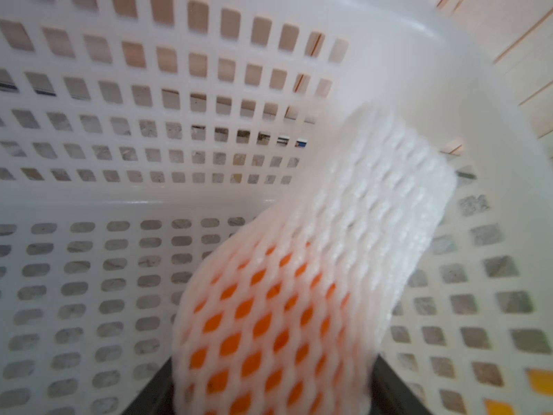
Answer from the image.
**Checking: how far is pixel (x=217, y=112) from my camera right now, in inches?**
Approx. 4.0 in.

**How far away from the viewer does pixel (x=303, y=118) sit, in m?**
Approx. 0.109 m.

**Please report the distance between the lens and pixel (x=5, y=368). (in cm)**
Approx. 9.2 cm.

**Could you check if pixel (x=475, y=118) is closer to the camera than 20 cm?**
Yes.

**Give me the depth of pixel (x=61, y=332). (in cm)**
Approx. 10.1 cm.

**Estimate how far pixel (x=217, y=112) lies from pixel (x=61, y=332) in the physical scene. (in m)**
Approx. 0.115 m.

